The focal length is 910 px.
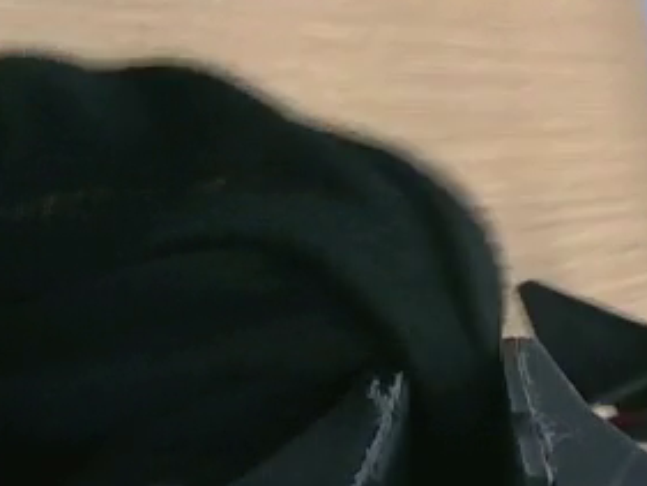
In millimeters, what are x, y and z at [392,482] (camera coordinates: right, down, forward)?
(7, 25, 93)

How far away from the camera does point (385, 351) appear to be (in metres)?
0.144

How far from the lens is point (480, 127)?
64.7 centimetres

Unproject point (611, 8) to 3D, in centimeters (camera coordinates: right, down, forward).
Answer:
(25.0, -20.5, 75.7)

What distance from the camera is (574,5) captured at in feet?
2.389

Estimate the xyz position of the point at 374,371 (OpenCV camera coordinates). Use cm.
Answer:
(0.7, 1.8, 12.9)

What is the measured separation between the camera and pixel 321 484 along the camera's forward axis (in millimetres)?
85

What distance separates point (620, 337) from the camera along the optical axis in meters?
0.438

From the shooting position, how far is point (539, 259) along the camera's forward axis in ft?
2.171

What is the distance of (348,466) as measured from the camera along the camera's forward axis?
0.090 m

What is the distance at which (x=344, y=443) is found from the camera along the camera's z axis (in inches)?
3.78

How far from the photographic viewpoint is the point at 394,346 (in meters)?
0.142
